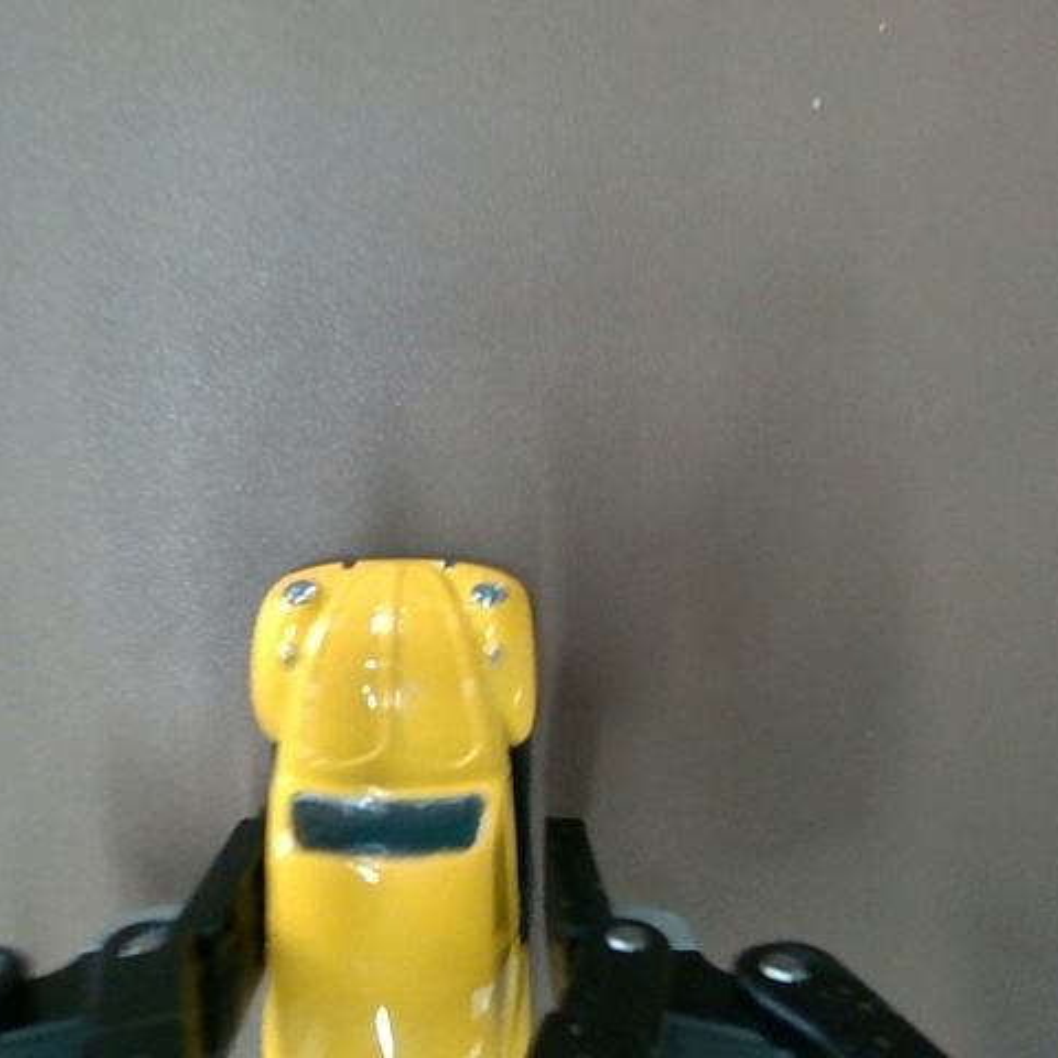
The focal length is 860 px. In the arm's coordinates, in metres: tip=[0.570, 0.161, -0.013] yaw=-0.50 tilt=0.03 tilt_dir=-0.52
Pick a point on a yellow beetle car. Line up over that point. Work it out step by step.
Yellow beetle car: pixel (391, 662)
Spot straight below the gripper: (409, 861)
Error right in the image ≈ -0.001 m
Error up in the image ≈ 0.046 m
Image right, in the arm's axes = (cos(yaw), sin(yaw)) = (cos(-0.50), sin(-0.50)) = (0.878, -0.479)
Image up, in the arm's axes = (-sin(yaw), cos(yaw)) = (0.479, 0.878)
Move = error right × image right + error up × image up = -0.001 × (0.878, -0.479) + 0.046 × (0.479, 0.878) = (0.021, 0.041) m
New position = tip + move = (0.570, 0.161) + (0.021, 0.041) = (0.591, 0.202) m
Distance to move = √(0.021² + 0.041²) = 0.046 m
Lined up already (within 0.02 m)? 0.046 ≥ 0.02, so no
